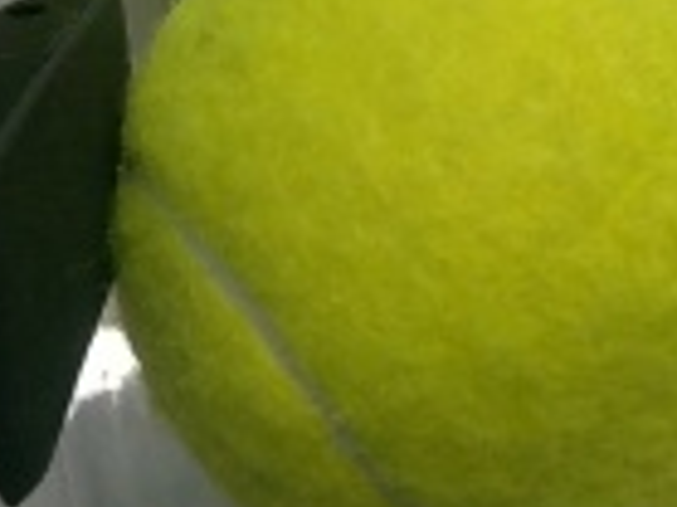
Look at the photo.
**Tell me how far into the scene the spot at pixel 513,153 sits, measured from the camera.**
Roughly 81 millimetres

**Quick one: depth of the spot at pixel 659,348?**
Roughly 82 millimetres

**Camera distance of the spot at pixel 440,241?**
Roughly 81 millimetres

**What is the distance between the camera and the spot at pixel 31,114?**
Roughly 84 millimetres

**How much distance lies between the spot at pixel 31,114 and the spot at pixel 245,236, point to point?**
Roughly 20 millimetres

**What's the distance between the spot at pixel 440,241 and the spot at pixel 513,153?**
Roughly 9 millimetres

